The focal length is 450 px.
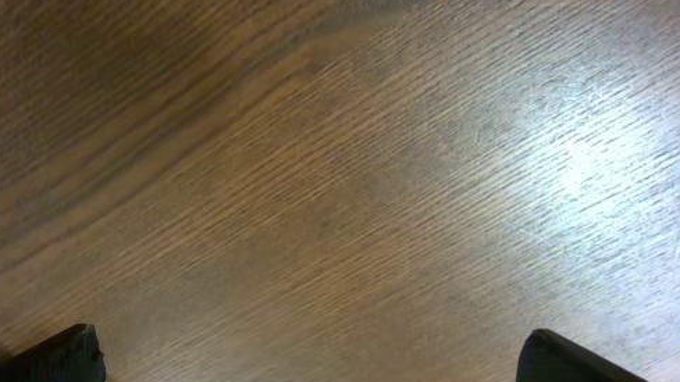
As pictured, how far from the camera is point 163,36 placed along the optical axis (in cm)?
15.1

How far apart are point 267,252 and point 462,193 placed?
8.3 cm

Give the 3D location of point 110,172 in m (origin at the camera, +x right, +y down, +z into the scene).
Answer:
(-0.088, -0.007, 0.167)

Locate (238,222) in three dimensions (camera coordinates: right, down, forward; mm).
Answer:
(-41, 13, 181)

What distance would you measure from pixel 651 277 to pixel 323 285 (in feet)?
0.492

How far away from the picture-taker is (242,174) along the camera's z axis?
17.3 centimetres

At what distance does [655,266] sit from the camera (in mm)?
212

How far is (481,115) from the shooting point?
174mm

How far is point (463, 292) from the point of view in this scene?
0.679ft

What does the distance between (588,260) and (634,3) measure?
10.6 cm

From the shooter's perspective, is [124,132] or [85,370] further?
[124,132]

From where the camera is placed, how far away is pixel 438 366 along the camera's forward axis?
0.223m

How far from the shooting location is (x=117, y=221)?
17.6cm

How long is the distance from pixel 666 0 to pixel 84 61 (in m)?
0.206

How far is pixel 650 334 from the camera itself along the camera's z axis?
228 mm

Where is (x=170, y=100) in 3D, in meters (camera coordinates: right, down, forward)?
(-0.062, -0.033, 0.159)

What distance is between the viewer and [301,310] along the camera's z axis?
202mm

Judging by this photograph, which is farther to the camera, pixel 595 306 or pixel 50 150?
pixel 595 306

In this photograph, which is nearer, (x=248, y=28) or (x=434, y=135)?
(x=248, y=28)

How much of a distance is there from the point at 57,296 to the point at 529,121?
20.7 centimetres

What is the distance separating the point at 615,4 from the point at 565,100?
0.117 ft

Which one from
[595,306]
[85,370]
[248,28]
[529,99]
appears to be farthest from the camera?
[595,306]

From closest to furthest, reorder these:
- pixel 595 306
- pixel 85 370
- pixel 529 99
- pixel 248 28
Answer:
pixel 85 370, pixel 248 28, pixel 529 99, pixel 595 306
